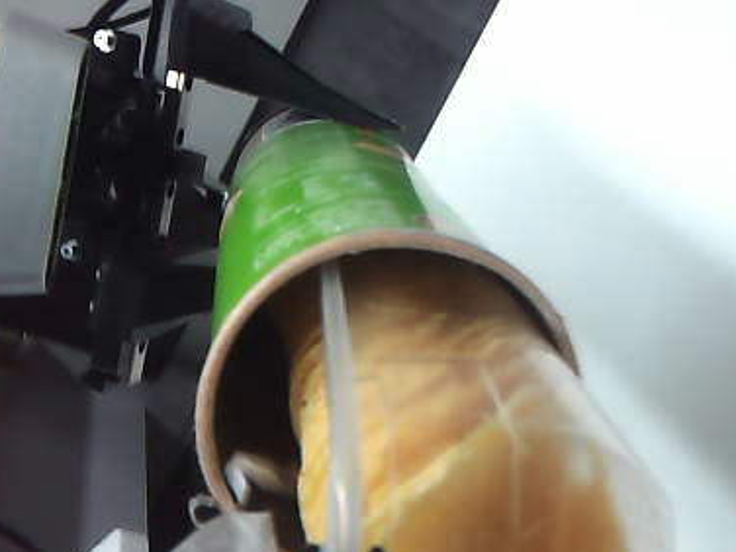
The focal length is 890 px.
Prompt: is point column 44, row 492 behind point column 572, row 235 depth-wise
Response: yep

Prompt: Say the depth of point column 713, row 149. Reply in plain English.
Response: The estimated depth of point column 713, row 149 from the camera is 37.1 centimeters.

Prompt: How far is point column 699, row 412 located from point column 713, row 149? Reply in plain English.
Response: Point column 713, row 149 lies at a distance from point column 699, row 412 of about 11.5 centimeters.

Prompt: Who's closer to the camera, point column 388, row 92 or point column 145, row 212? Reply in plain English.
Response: Comparing how far point column 388, row 92 and point column 145, row 212 are from the camera, the nearer is point column 145, row 212.

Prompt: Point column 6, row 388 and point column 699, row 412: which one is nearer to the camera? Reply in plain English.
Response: Of point column 699, row 412 and point column 6, row 388, the one nearer the lens is point column 699, row 412.

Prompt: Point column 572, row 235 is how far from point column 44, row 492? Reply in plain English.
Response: The actual distance between point column 44, row 492 and point column 572, row 235 is close to 230.6 centimeters.

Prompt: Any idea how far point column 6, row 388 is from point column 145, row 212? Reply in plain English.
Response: The Euclidean distance from point column 6, row 388 to point column 145, row 212 measures 247.5 centimeters.

